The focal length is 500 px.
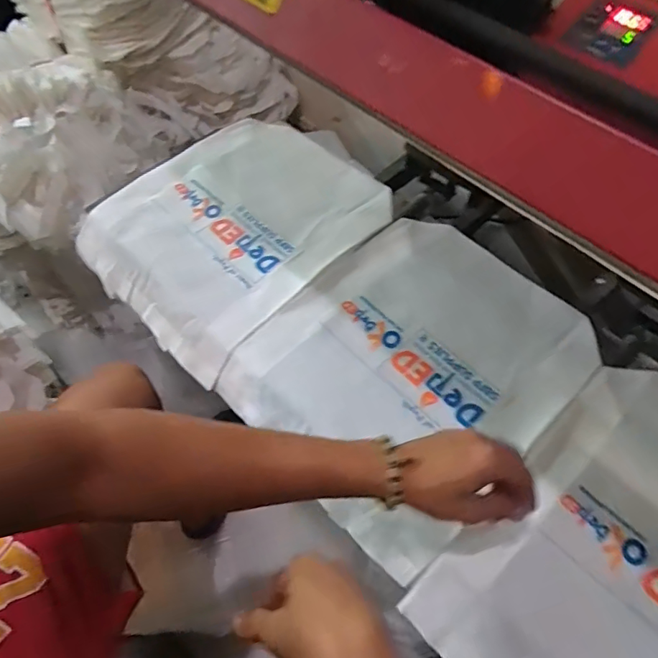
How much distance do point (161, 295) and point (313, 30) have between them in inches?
16.98

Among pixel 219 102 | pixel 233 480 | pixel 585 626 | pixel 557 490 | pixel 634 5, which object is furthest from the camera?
pixel 219 102

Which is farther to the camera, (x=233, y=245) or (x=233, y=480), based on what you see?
(x=233, y=245)

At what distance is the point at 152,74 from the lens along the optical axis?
1034 millimetres

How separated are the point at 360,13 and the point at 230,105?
0.911m

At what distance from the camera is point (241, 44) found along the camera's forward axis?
1.103 m

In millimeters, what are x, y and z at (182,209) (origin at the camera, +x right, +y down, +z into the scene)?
(-217, -177, 738)

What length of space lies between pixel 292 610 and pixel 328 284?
1.362 ft

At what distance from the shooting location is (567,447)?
549 millimetres

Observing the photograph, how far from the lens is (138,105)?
103.4 centimetres

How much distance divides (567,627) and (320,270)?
18.74 inches

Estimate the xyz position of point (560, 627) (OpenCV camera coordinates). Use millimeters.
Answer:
(218, 280, 468)

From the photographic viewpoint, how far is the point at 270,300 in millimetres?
651

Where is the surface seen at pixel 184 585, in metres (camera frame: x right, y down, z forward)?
(-0.293, 0.520, 1.009)

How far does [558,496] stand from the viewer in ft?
1.709

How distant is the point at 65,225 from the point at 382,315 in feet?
1.994

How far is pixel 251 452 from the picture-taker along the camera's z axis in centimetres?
40.0

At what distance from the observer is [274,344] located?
2.084 ft

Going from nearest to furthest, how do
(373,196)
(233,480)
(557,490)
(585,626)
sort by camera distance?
(233,480)
(585,626)
(557,490)
(373,196)

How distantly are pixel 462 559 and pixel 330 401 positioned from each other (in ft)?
0.714

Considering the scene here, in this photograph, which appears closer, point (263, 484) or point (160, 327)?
point (263, 484)

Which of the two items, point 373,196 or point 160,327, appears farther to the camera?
point 373,196

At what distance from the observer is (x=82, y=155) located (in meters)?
0.893
